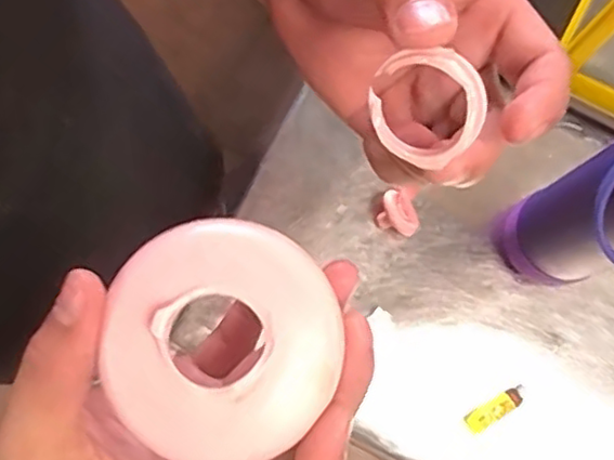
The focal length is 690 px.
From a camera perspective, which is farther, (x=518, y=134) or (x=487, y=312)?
(x=487, y=312)

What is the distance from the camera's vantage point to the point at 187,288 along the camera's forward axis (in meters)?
0.21

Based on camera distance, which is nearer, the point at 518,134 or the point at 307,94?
the point at 518,134

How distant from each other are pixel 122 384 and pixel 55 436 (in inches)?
1.14

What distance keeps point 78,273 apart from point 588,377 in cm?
51.5

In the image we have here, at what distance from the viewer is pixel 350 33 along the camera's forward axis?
283mm

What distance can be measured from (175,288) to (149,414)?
1.54 inches

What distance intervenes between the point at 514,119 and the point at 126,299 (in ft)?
0.45

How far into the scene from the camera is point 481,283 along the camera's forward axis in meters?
0.61

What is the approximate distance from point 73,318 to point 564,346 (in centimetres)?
49.7

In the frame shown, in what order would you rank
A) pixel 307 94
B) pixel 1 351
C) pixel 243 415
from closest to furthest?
pixel 243 415
pixel 1 351
pixel 307 94

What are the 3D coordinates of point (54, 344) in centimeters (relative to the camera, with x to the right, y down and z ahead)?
(-7.8, 3.5, 21.2)

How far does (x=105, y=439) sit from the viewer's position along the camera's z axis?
0.23 m

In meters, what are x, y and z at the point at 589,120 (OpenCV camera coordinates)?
(0.261, -0.101, 0.649)

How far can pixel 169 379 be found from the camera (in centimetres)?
21.1

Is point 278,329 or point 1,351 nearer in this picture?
point 278,329

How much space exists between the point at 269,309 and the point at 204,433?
0.04 m

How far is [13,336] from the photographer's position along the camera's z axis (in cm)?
55.3

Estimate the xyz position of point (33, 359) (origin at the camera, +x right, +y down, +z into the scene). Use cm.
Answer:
(-8.5, 4.1, 21.4)

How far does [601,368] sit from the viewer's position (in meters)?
0.60

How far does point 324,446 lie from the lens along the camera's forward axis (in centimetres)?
21.5

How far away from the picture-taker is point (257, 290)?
0.703ft

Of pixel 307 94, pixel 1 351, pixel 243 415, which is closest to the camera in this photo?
pixel 243 415
